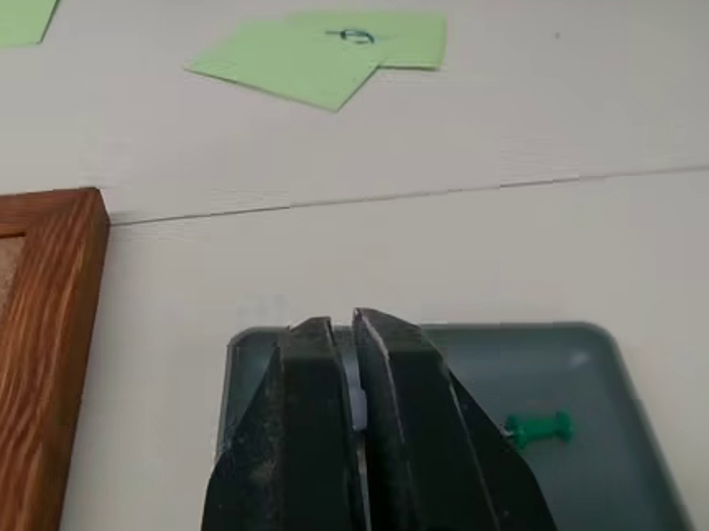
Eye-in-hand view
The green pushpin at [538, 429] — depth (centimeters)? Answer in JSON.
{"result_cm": 14.9}
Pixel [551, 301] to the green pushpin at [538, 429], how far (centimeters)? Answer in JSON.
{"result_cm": 4.4}
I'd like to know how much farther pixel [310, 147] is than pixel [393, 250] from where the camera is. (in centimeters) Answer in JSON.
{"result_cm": 3.9}
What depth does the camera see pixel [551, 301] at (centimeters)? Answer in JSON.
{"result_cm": 18.2}
